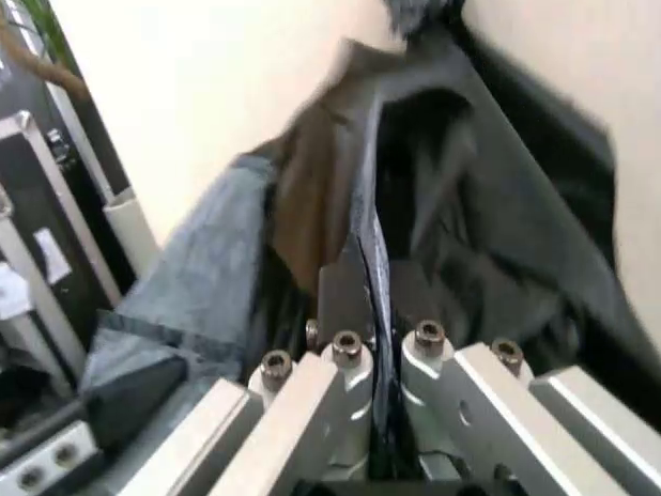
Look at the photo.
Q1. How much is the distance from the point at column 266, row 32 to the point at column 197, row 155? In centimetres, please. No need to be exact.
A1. 22cm

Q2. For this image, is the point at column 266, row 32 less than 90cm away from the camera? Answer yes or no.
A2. yes

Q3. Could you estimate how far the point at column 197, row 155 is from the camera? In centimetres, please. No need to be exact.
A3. 58cm

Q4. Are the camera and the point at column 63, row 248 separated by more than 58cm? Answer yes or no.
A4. yes

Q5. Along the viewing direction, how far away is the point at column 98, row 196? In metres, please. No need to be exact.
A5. 1.25m

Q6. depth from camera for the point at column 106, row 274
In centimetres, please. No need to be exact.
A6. 105cm

